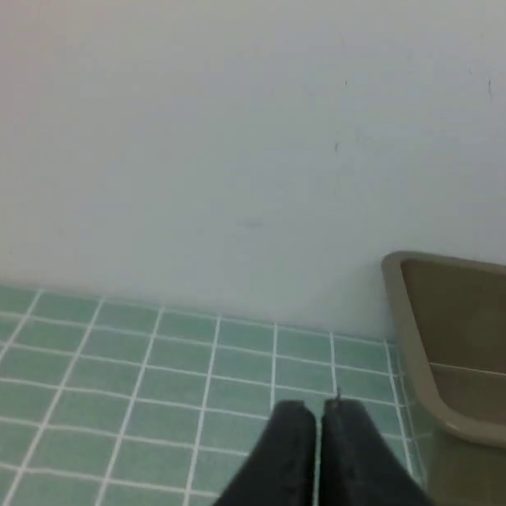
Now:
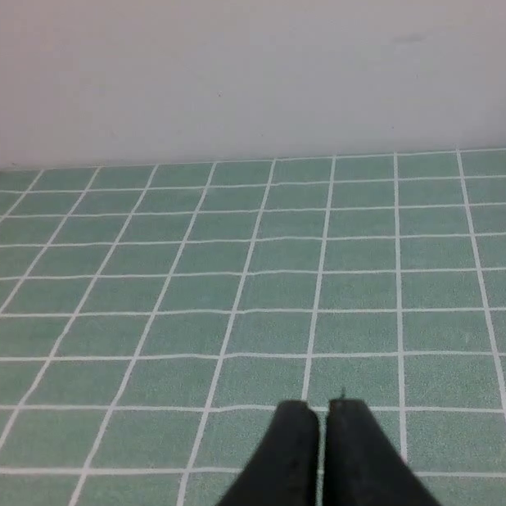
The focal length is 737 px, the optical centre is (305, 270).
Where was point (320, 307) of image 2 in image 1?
[113, 476]
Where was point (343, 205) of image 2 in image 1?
[159, 363]
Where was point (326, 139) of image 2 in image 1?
[156, 290]
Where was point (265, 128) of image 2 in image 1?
[99, 268]
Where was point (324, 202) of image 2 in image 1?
[141, 357]
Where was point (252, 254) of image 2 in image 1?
[57, 404]
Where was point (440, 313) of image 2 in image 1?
hidden
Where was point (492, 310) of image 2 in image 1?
hidden
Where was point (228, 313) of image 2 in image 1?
[17, 470]
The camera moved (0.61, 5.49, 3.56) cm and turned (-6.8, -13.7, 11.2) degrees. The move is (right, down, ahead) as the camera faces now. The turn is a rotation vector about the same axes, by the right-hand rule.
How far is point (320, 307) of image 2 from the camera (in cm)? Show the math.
Same point in image 1: (113, 476)
Lens distortion: small
With the camera's turn undone = (113, 476) rotated by (6.8, 13.7, -11.2) degrees = (328, 395)
Parallax in y = 395 - 307 = 88 px
Pixels from centre = 395 - 270 = 125 px
Depth = (focal length * move down - pixels from centre * move ahead) / parallax = (737 * 5.49 - 125 * 3.56) / 88 = (4046.13 - 445) / 88 = 3601.13 / 88 = 40.9 cm
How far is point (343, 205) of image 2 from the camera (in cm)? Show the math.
Same point in image 1: (159, 363)
Lens distortion: small
With the camera's turn undone = (159, 363) rotated by (6.8, 13.7, -11.2) degrees = (349, 283)
Parallax in y = 283 - 205 = 78 px
Pixels from centre = 283 - 270 = 13 px
Depth = (focal length * move down - pixels from centre * move ahead) / parallax = (737 * 5.49 - 13 * 3.56) / 78 = (4046.13 - 46.28) / 78 = 3999.85 / 78 = 51.3 cm
